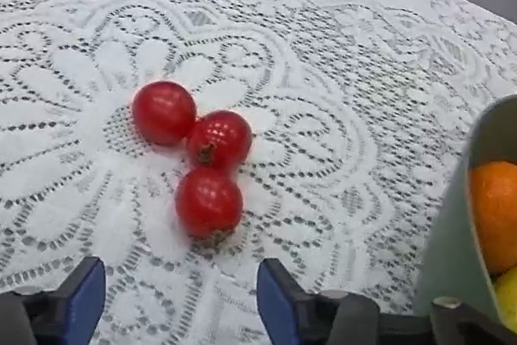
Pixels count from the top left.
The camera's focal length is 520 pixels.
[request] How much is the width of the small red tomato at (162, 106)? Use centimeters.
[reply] Approx. 3.1 centimeters
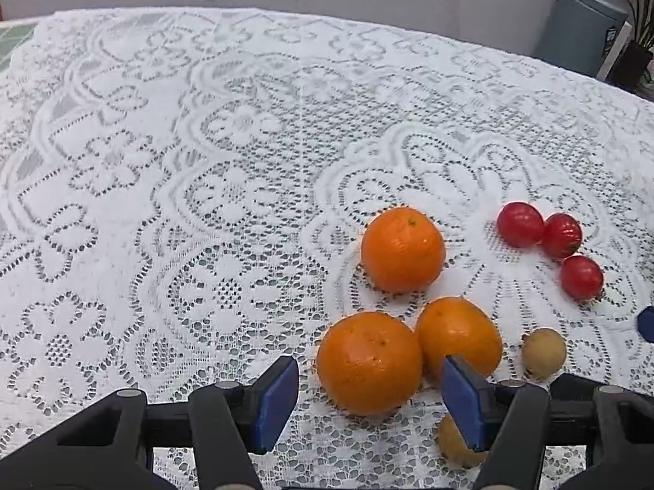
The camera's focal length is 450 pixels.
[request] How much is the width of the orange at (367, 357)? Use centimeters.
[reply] Approx. 4.6 centimeters
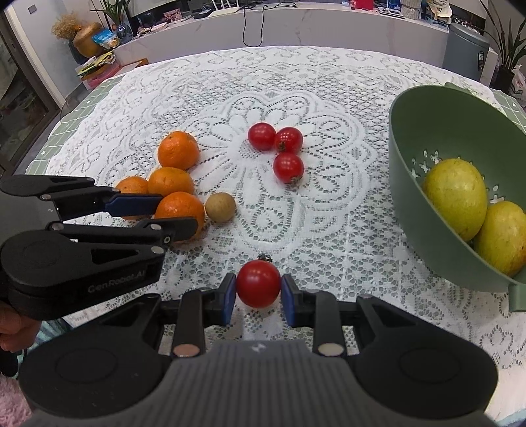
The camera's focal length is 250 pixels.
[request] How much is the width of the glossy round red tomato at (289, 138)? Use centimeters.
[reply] Approx. 2.8 centimeters
